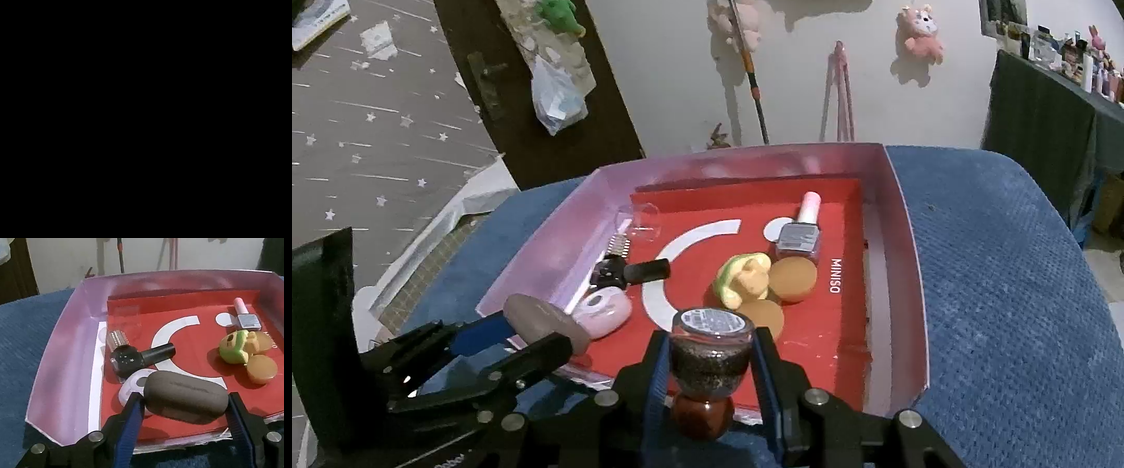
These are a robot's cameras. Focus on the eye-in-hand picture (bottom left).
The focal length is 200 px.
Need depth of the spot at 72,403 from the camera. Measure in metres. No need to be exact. 0.21 m
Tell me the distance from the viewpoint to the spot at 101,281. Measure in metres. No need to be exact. 0.29 m
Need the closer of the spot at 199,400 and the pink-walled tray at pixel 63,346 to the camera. the spot at 199,400
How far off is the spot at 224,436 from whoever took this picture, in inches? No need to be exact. 5 in
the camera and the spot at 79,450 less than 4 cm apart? no
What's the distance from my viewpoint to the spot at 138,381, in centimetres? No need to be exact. 20 cm
